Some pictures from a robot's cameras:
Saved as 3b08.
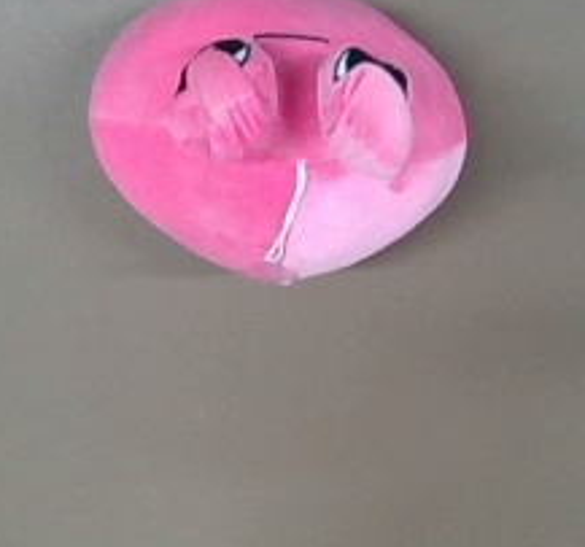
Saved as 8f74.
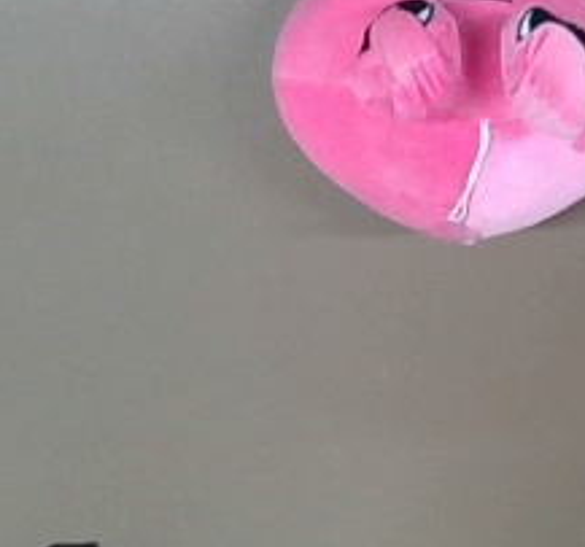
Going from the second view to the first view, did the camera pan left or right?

right

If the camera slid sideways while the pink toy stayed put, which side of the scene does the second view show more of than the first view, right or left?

left

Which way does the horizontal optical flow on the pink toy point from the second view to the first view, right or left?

left

